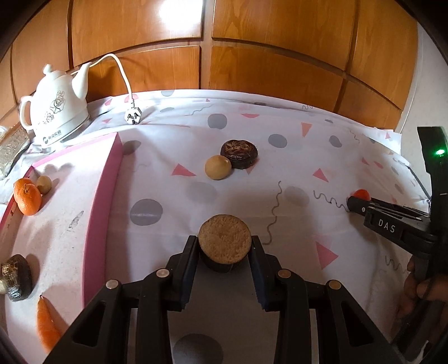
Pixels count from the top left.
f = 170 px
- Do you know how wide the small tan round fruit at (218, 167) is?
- roughly 2.7 centimetres
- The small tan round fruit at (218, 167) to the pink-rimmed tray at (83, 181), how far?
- roughly 16.3 centimetres
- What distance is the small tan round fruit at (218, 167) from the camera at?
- roughly 16.9 centimetres
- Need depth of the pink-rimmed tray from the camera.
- roughly 15.5 centimetres
